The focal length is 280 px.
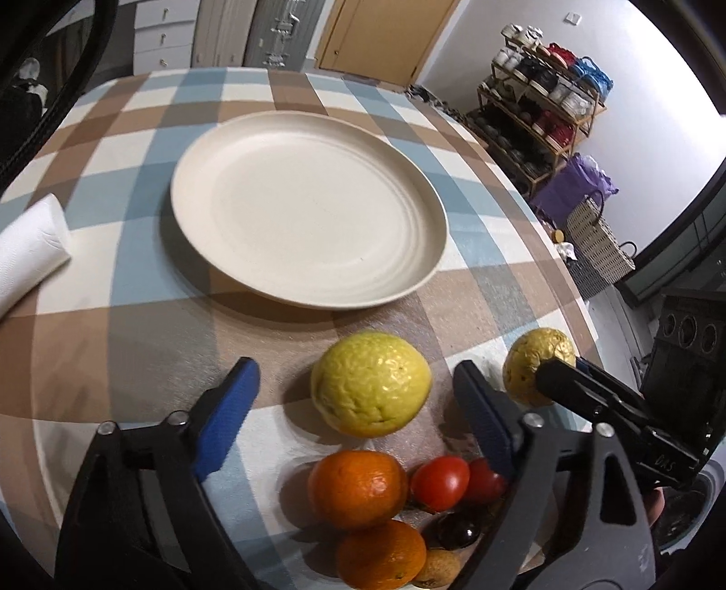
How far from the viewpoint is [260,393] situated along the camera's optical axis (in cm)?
14.4

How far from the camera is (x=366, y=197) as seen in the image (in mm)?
255

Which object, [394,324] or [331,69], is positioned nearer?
[394,324]

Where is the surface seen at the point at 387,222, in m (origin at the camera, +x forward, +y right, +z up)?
(0.246, 0.028, 0.056)

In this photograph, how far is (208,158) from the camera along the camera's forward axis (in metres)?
0.198

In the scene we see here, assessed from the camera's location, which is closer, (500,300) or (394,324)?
(394,324)

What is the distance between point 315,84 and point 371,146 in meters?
0.257

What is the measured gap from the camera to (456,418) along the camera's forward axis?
0.176 m

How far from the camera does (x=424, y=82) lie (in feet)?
8.199

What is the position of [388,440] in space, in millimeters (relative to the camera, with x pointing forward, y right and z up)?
(154, 21, -97)

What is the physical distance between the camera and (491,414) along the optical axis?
79 millimetres

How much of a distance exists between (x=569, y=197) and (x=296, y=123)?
155.1cm

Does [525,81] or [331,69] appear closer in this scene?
[525,81]

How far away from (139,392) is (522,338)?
245 millimetres

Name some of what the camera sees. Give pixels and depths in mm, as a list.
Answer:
- yellow-green citrus (371,384): 119 mm
- cream plate (309,209): 225 mm

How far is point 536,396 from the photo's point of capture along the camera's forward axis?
147mm

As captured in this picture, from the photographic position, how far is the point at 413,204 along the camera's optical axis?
264 mm
